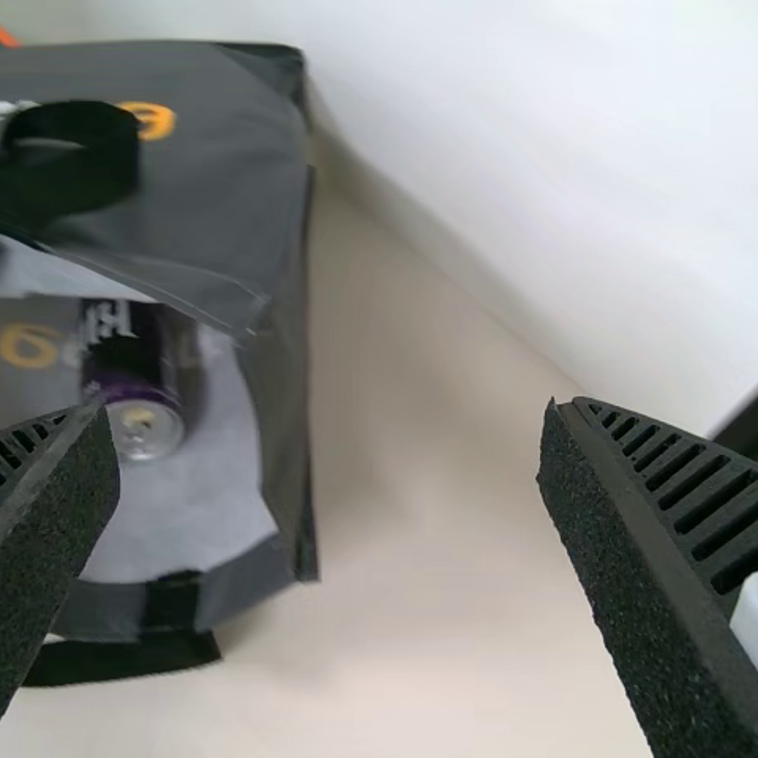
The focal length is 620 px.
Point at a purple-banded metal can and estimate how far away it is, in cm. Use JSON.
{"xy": [128, 367], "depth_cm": 35.6}
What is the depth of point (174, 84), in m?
0.378
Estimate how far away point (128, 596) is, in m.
0.308
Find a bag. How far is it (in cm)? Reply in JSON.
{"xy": [174, 204], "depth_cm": 27.2}
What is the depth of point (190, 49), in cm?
42.7
